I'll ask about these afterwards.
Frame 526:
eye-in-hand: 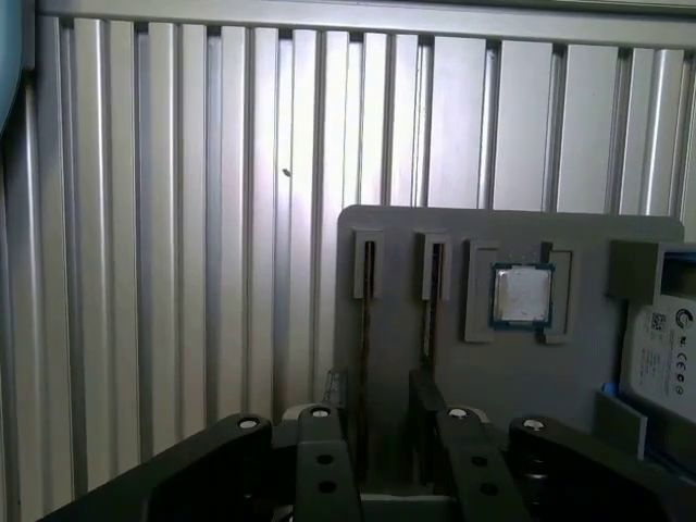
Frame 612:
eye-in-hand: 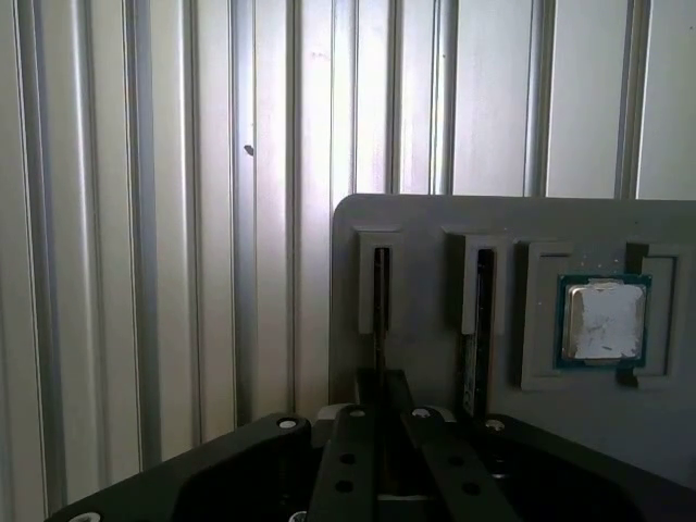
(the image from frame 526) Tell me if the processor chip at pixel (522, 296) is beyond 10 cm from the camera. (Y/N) Y.
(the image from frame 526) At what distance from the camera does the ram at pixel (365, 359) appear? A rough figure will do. Approximately 25 cm.
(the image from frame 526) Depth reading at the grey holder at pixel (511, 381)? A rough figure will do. Roughly 26 cm.
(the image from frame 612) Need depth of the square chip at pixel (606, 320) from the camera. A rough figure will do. The depth is 16 cm.
